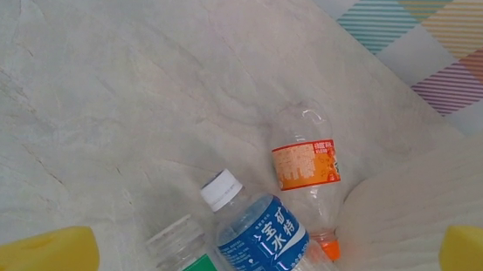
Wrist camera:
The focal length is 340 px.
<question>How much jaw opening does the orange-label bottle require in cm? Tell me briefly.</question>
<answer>4.0 centimetres</answer>
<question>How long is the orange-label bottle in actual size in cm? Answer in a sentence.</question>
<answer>It's about 5.8 centimetres long.</answer>
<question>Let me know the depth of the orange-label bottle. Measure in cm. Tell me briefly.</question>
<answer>Around 32.2 centimetres.</answer>
